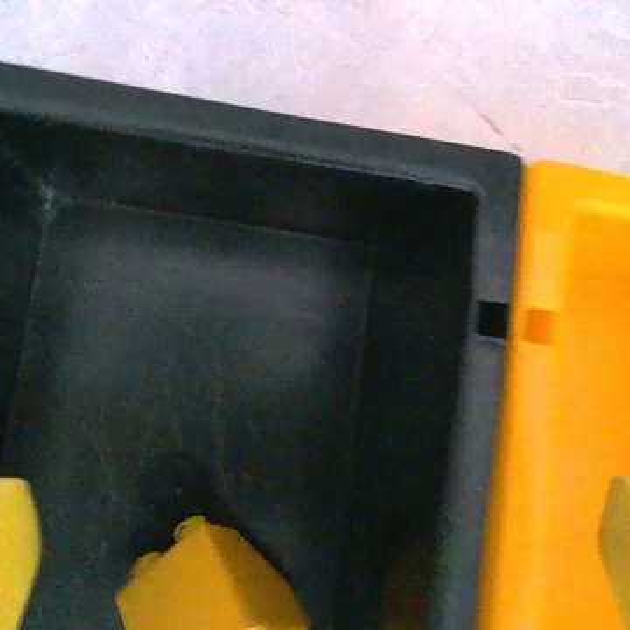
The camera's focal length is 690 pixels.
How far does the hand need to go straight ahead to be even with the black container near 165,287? around 10.9 centimeters
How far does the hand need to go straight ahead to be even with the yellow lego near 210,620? around 3.8 centimeters
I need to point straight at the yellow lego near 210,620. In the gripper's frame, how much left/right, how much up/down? 2.4 centimeters to the left; 7.5 centimeters down
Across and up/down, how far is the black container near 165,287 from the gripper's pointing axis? 4.3 centimeters to the left; 2.5 centimeters down
